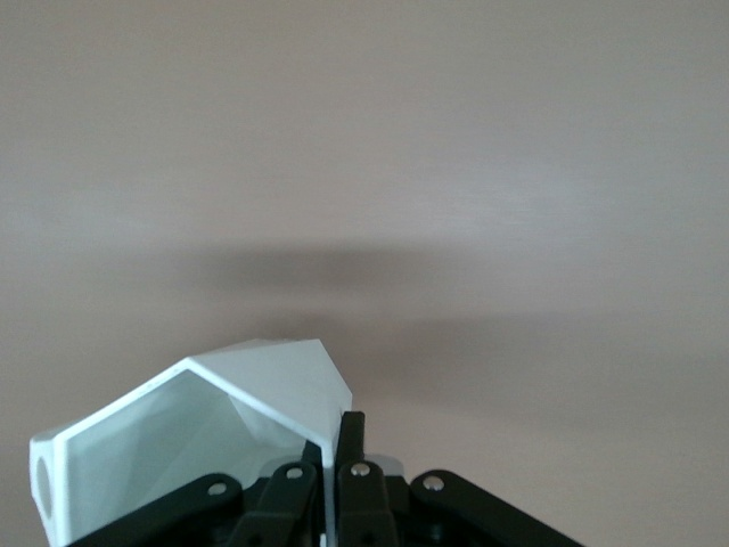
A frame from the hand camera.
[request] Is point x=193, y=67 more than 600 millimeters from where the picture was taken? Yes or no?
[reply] no
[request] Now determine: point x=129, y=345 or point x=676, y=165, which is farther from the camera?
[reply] point x=129, y=345
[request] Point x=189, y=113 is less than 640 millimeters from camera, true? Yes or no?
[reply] yes
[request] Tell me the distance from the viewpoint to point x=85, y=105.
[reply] about 317 millimeters
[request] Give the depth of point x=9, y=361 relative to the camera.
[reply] about 345 millimeters
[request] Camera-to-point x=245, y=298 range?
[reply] about 314 millimeters
